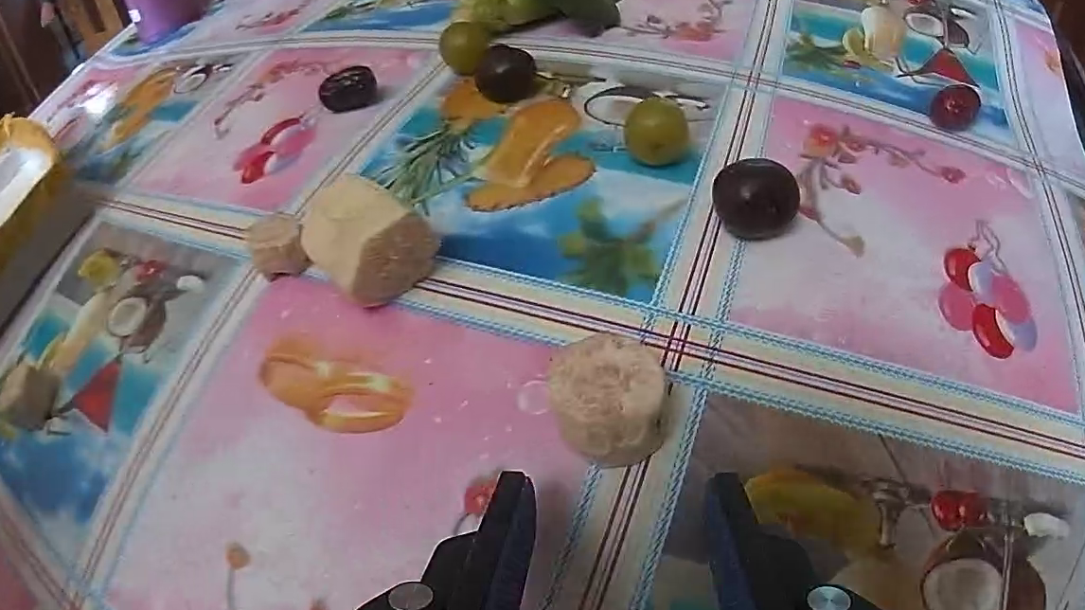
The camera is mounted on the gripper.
If a gripper meant to grasp the rightmost of the round pale chunk near 609,403 or the larger tan block near 372,251 in the image slipped onto the other one, which did it end up grasping? the larger tan block
If the items were listed from top to bottom as they appear in the image, would the dark plum near 755,199 come before the round pale chunk near 609,403? yes
If a laser pointer's dot moved from the larger tan block near 372,251 to the round pale chunk near 609,403 on a screen displaying this picture, would it travel right or left? right
Suppose a half-photo thumbnail must exclude the dark plum near 755,199. Which half, right or left, should it show? left
